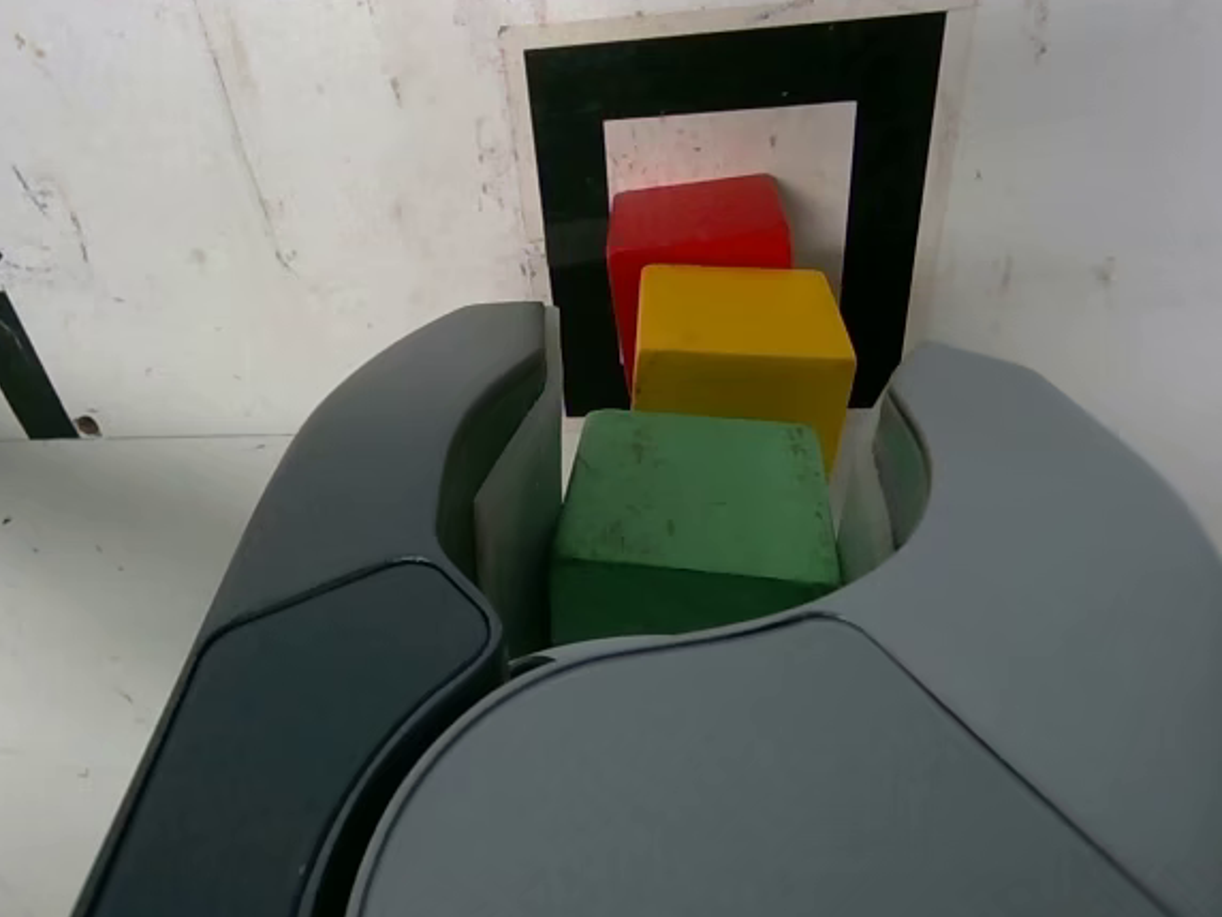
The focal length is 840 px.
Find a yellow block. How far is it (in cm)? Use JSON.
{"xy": [763, 336], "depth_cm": 15.5}
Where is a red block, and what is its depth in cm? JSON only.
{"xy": [725, 223], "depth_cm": 19.1}
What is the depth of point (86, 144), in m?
0.229
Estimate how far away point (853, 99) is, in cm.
20.0
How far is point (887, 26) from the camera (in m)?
0.190
